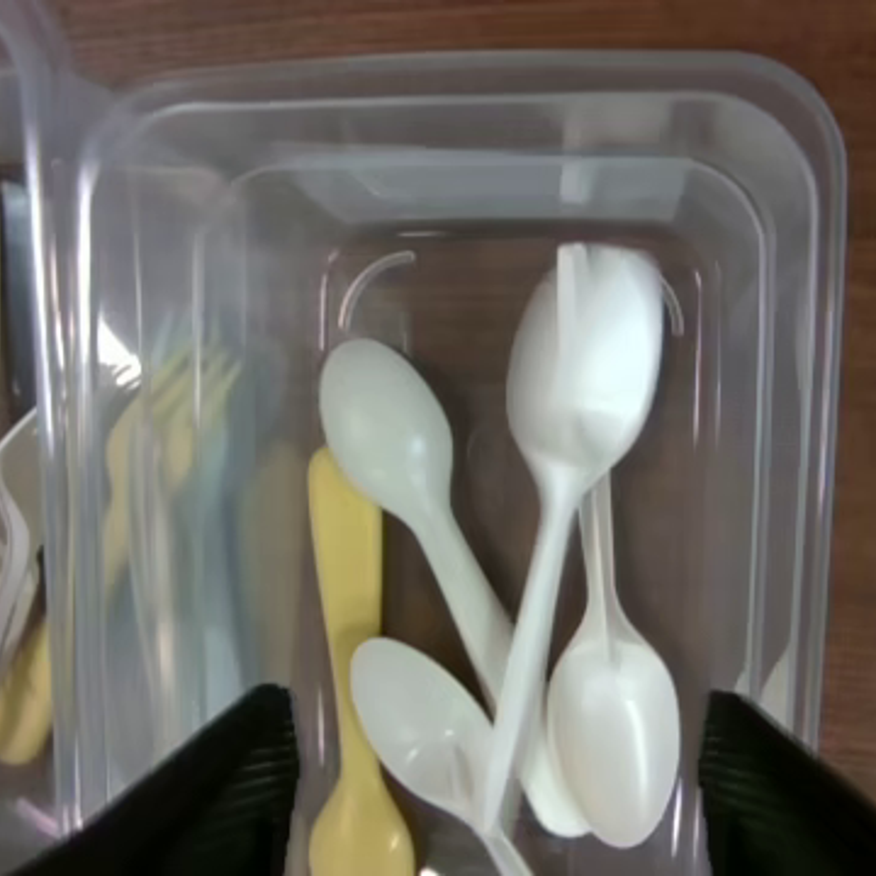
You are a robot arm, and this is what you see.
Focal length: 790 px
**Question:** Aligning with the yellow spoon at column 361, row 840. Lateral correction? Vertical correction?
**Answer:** Adjust 4.3 cm left and 14.6 cm down.

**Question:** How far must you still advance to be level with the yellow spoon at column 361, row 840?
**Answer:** Roughly 9.9 cm ahead of the tips.

